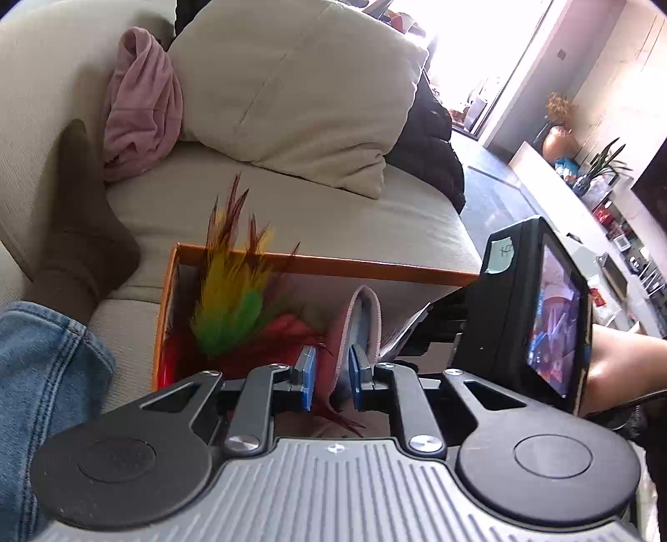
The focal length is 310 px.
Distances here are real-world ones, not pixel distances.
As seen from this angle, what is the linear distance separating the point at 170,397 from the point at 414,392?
0.227 ft

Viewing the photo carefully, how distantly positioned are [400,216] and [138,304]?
1.197 ft

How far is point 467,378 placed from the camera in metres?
0.088

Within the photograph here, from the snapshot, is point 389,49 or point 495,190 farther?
point 495,190

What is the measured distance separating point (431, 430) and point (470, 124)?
10.162ft

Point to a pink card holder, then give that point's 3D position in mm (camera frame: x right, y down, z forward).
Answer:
(367, 309), at (19, 18, 195)

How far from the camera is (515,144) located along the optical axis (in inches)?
88.70

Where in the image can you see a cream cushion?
[300, 92]

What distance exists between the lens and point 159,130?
327 mm

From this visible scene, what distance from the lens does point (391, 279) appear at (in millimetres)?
215

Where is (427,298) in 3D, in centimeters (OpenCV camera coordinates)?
(7.0, 1.4, 23.7)

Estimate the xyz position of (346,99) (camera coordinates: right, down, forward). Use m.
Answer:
(0.014, -0.269, 0.408)

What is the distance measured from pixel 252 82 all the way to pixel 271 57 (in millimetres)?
53

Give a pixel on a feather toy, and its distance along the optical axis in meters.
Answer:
[234, 300], 0.168 meters

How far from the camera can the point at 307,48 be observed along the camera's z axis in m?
0.377

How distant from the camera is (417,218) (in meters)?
0.470

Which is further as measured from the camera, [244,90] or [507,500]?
[244,90]

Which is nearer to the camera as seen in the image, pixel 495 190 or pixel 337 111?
pixel 337 111

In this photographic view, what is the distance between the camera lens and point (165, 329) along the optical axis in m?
0.133

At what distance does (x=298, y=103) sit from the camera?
1.261 feet

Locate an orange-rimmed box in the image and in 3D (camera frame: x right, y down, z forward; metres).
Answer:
[334, 264], at (-0.002, -0.010, 0.195)
